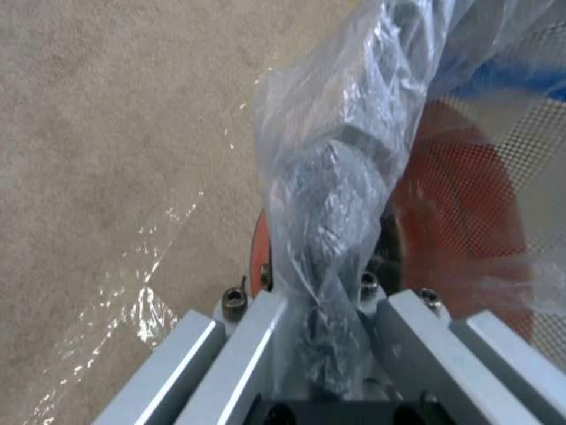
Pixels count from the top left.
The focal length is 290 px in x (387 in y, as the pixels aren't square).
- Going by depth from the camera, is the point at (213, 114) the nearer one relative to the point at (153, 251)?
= No
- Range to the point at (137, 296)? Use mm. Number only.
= 374
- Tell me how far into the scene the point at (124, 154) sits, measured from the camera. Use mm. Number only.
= 416
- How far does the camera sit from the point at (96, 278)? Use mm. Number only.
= 364
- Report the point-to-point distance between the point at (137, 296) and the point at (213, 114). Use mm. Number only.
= 242
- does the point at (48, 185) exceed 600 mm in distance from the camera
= No
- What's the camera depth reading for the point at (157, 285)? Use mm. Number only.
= 385
